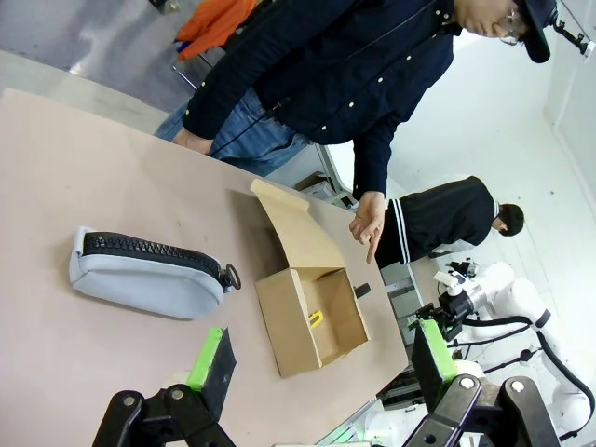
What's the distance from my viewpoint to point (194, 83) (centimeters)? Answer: roughly 225.7 centimeters
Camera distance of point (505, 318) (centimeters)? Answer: roughly 78.4 centimeters
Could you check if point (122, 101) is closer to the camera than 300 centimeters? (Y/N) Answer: Y
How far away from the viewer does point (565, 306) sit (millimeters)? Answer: roughly 2468 millimeters
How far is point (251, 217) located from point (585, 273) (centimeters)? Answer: roughly 337.1 centimeters
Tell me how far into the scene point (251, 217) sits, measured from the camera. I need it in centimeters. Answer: roughly 70.4 centimeters
